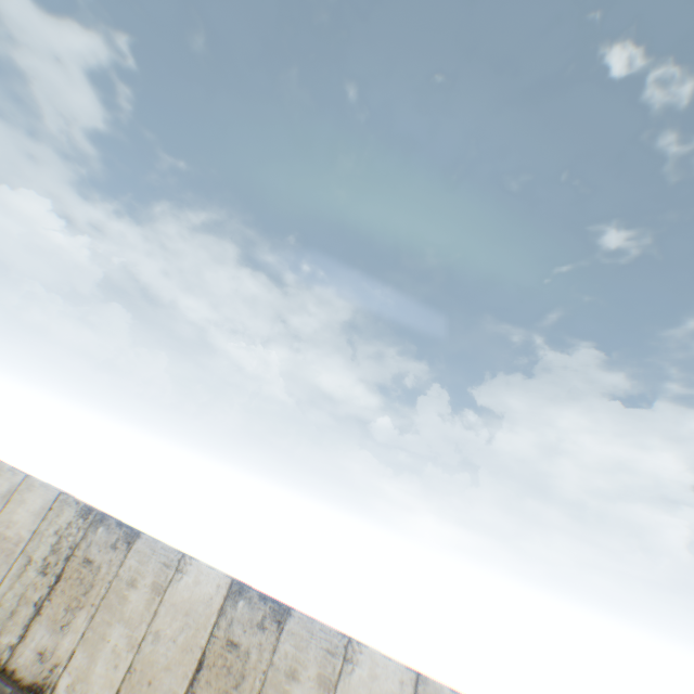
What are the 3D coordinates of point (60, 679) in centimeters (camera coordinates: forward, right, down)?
(646, -534, 619)

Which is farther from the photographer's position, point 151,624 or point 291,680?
point 151,624

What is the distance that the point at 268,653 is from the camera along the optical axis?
6172 mm

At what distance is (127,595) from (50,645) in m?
1.60

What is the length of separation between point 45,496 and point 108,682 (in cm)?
431

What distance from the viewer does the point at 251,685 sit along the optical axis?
5.99 metres

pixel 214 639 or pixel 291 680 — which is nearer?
pixel 291 680

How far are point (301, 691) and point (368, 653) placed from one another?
1.25 meters

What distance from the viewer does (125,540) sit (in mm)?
7496

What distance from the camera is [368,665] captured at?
5.88 metres

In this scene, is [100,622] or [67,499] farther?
[67,499]

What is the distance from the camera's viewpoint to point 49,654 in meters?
6.69

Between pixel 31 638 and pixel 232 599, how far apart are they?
4148 mm

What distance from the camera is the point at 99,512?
7887mm

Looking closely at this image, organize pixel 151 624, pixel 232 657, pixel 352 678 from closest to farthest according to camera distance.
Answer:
pixel 352 678
pixel 232 657
pixel 151 624

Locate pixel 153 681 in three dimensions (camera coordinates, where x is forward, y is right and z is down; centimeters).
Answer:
(623, -348, 601)

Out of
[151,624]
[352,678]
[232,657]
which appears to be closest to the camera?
[352,678]

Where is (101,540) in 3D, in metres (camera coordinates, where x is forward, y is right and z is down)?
(7.57, -5.36, 4.22)

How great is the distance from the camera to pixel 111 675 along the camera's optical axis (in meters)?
6.38

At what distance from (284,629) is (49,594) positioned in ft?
16.8

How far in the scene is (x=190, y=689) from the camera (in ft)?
20.0

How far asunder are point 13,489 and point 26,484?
330 millimetres

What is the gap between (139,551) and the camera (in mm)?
7344
